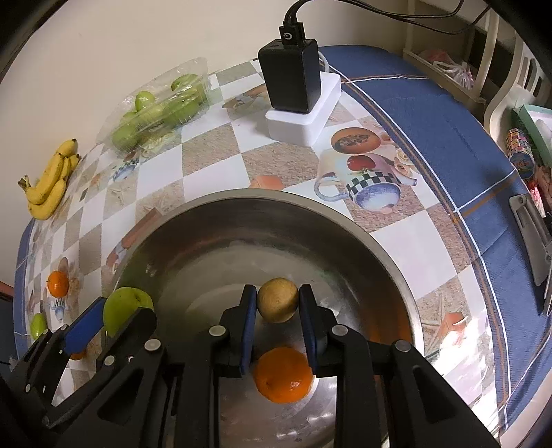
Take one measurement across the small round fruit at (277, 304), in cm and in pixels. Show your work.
Actual size ≈ 2.6 cm
Opposite edges: (277, 277), (277, 323)
Size in pixels = 323 - 277 = 46 px
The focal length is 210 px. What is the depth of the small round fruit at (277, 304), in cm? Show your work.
Distance from the camera = focal length × actual size / size in pixels = 210 × 2.6 / 46 = 11.9 cm
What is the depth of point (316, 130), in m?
0.18
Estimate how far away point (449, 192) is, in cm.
14.4
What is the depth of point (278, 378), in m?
0.10
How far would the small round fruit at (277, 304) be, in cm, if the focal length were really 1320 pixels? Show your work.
Distance from the camera = focal length × actual size / size in pixels = 1320 × 2.6 / 46 = 74.6 cm
